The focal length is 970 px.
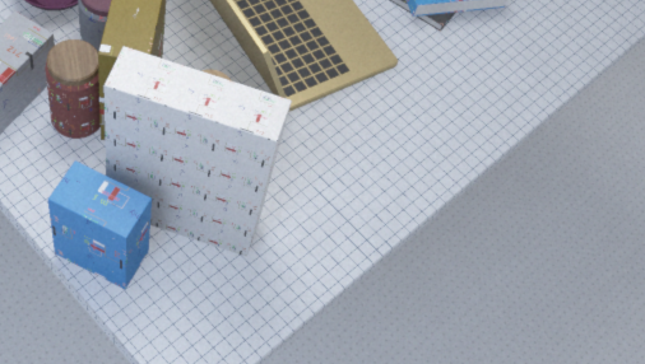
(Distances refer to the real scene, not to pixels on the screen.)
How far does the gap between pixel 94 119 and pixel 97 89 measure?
0.062 metres

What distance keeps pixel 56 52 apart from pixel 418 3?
1.888 ft

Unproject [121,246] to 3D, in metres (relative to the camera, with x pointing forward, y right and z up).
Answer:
(1.120, -0.235, -0.075)

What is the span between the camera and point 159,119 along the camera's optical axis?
3.456 ft

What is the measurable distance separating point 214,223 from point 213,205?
45 mm

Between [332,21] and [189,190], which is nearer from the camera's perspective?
[189,190]

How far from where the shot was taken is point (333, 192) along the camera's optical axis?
1.352 metres

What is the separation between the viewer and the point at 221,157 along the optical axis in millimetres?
1086

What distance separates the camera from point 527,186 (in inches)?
95.22

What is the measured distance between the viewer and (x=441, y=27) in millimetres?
1526

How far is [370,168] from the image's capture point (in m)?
1.383

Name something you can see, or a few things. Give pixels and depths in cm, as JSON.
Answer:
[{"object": "jar", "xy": [73, 88], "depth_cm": 121.5}]

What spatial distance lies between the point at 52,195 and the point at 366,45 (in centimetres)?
57.7

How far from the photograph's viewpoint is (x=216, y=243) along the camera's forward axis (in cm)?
126.9

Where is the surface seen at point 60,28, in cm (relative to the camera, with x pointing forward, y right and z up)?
(140.7, -38.8, 22.8)

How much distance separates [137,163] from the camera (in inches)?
45.21
